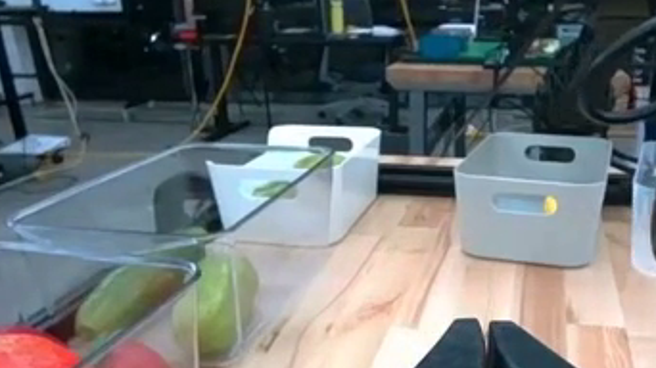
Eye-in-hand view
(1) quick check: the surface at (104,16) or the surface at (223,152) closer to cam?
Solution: surface at (223,152)
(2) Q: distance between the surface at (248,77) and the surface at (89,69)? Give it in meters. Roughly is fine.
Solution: 1.1
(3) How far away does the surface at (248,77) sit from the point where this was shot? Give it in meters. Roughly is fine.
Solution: 4.2
